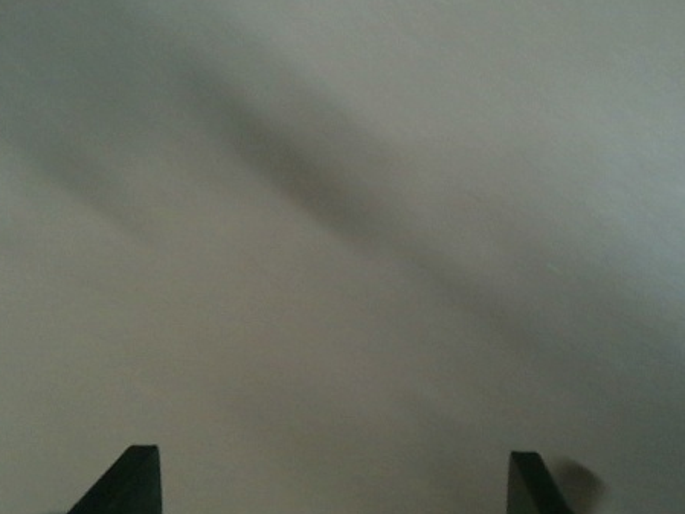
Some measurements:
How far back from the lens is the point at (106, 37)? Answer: I'd say 9.8 in.
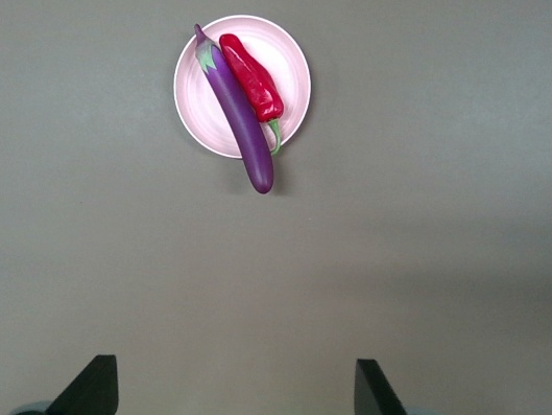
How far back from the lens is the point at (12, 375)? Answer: I'd say 27.1 in.
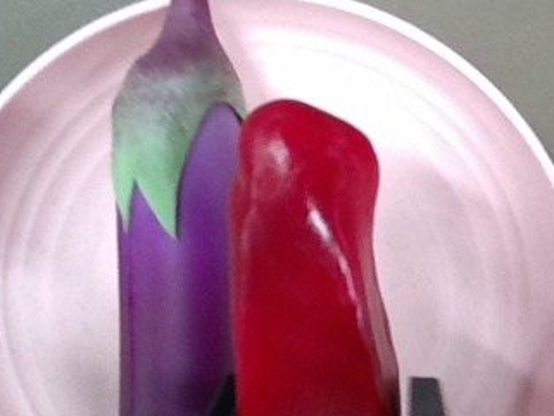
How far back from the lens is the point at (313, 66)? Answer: I'd say 7.9 in.
